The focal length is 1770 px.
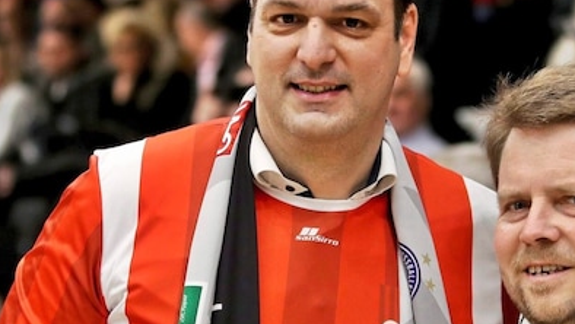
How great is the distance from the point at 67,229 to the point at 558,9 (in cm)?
635

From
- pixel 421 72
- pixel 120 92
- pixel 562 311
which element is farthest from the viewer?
pixel 120 92

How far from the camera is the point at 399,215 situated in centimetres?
315

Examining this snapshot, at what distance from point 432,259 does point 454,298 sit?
83mm

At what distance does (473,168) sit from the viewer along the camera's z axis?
200 inches

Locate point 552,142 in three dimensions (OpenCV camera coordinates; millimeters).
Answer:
(422, -31, 2827)

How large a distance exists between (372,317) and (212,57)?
6660 millimetres

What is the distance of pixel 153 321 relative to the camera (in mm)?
3016

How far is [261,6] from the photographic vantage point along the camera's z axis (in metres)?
3.09

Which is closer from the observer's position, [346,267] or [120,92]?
[346,267]

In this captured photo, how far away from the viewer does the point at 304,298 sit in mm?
3044

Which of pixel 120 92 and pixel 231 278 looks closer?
pixel 231 278

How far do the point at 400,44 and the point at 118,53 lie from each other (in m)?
6.53

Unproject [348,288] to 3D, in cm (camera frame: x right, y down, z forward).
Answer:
(11, 22, 308)

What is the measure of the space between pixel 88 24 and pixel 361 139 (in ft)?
29.5

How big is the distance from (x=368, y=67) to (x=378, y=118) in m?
0.11

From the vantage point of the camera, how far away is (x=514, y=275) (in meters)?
2.86

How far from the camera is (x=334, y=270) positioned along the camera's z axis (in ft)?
10.1

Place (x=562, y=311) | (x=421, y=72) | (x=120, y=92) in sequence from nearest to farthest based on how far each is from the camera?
1. (x=562, y=311)
2. (x=421, y=72)
3. (x=120, y=92)

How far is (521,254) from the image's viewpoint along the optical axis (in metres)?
2.84

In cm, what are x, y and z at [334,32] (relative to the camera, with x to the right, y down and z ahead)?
(8, -22, 305)

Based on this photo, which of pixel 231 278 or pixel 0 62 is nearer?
pixel 231 278

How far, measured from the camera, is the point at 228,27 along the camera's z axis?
9.94m
